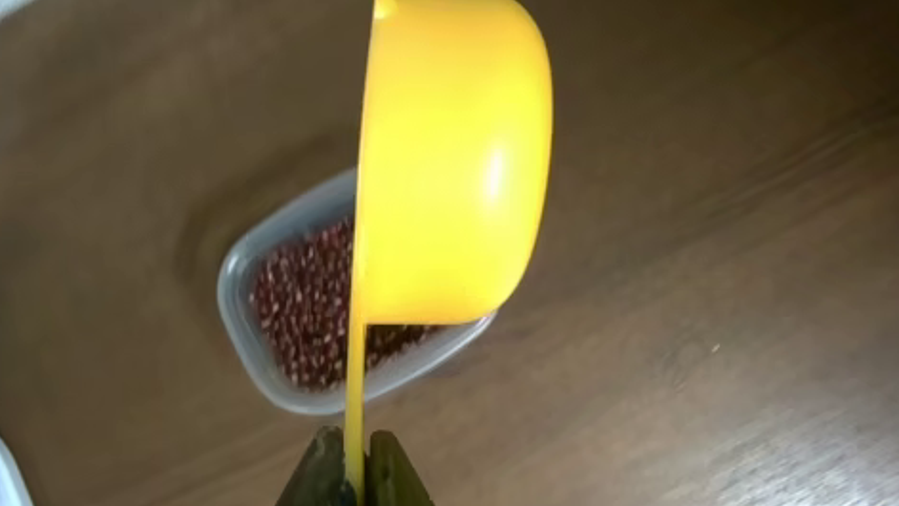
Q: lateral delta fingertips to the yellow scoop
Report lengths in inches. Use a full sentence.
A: I need to move sideways to line up with the yellow scoop, and the move is 0.6 in right.
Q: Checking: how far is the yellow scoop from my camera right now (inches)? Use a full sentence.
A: The distance between the camera and the yellow scoop comes out to 3.9 in.
